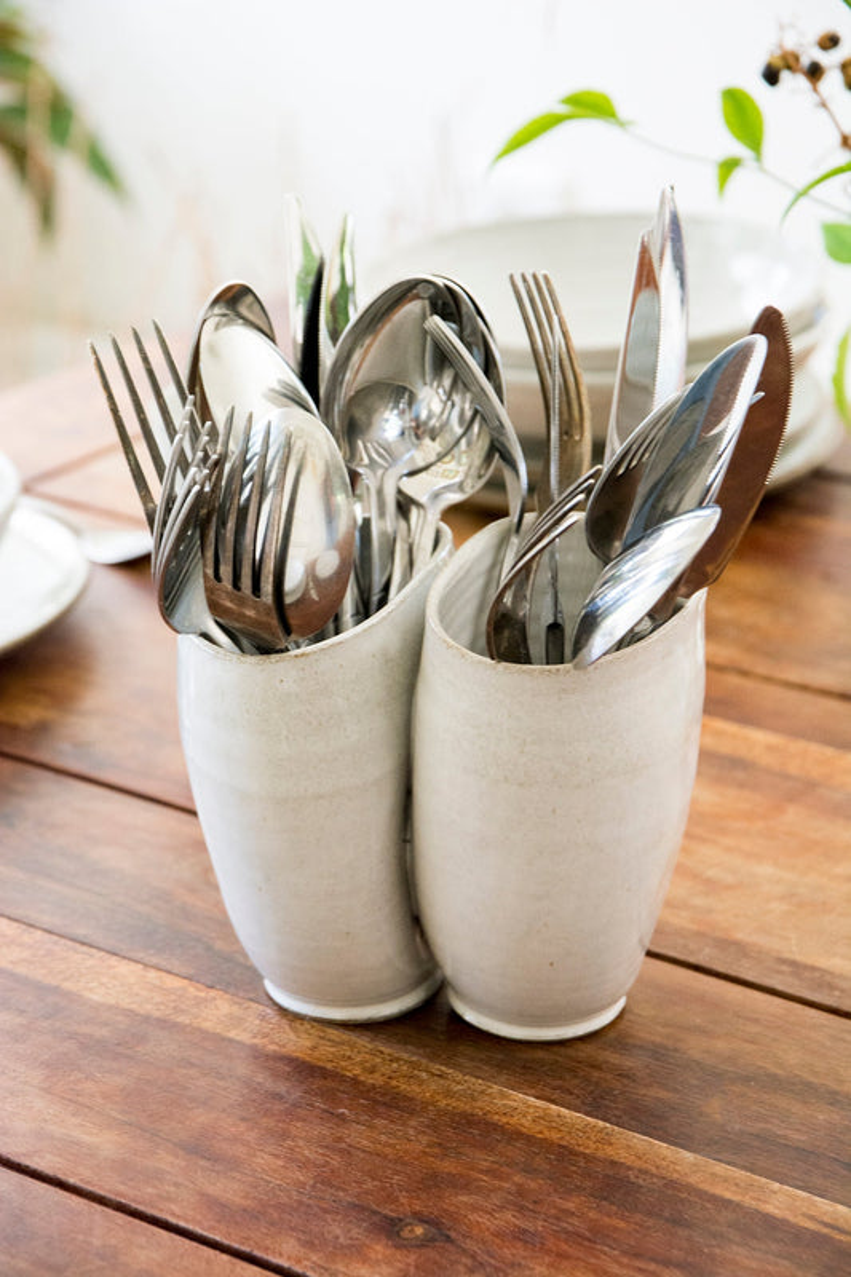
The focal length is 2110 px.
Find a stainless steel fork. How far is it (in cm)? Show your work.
Location: (558, 422)
Edge pixels: (548, 275), (561, 661)
Span in the image = sqrt((561 - 548)^2 + (661 - 275)^2) = 386 px
Actual span ≈ 11.7 cm
Depth = focal length * actual span / span in the image = 2110 * 11.7 / 386 = 64.0 cm
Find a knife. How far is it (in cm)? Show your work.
Location: (741, 470)
Edge pixels: (645, 636), (783, 316)
Span in the image = sqrt((783 - 645)^2 + (636 - 316)^2) = 348 px
Actual span ≈ 10.0 cm
Depth = focal length * actual span / span in the image = 2110 * 10.0 / 348 = 60.6 cm
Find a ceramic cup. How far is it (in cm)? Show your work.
Location: (548, 805)
Edge pixels: (538, 1035), (572, 532)
Span in the image = sqrt((572 - 538)^2 + (1035 - 532)^2) = 504 px
Actual span ≈ 14.4 cm
Depth = focal length * actual span / span in the image = 2110 * 14.4 / 504 = 60.3 cm
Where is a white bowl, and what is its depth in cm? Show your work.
Location: (609, 276)
Edge pixels: (366, 270), (819, 286)
Span in the image = sqrt((819 - 366)^2 + (286 - 270)^2) = 453 px
Actual span ≈ 23.1 cm
Depth = focal length * actual span / span in the image = 2110 * 23.1 / 453 = 107.6 cm
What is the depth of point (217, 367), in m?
0.63
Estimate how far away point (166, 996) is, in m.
0.67
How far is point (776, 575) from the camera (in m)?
0.94
